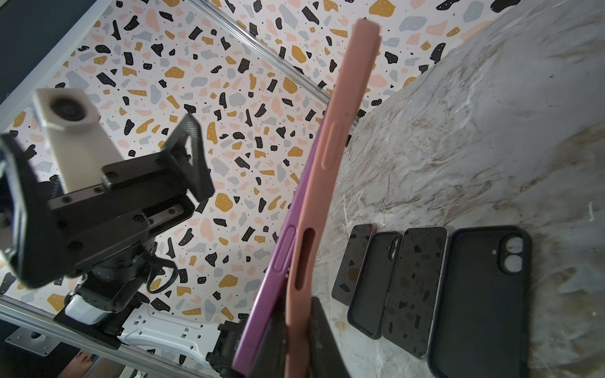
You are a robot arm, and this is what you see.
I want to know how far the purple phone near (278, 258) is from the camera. Around 8.3 centimeters
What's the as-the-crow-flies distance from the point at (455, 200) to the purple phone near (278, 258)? Around 30.5 centimeters
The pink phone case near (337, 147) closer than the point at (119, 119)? Yep
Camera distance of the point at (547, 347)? Around 16.0 centimeters
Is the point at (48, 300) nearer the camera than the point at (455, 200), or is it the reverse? The point at (455, 200)
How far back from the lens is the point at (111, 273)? Around 22.8 centimeters
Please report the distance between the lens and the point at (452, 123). Around 37.3 centimeters
